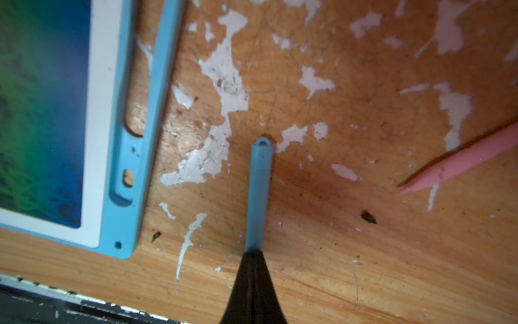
Taking its longest dimension, the thin blue stylus near x=259, y=196 measures about 2.1 inches.
From the thin blue stylus near x=259, y=196 to the pink stylus near x=462, y=160 it is 3.5 inches.
The distance from the camera to the pink stylus near x=462, y=160 is 3.1 inches.
